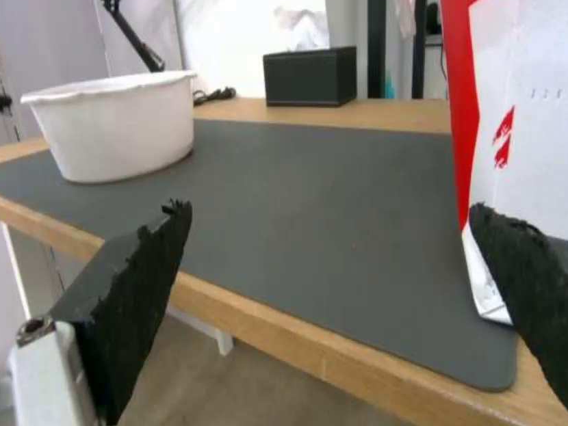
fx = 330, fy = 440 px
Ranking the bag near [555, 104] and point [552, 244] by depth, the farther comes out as the bag near [555, 104].
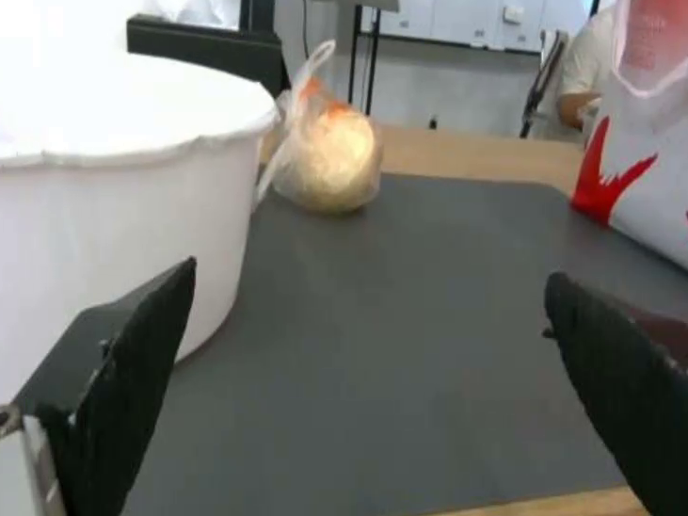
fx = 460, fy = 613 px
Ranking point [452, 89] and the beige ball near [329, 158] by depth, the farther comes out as point [452, 89].
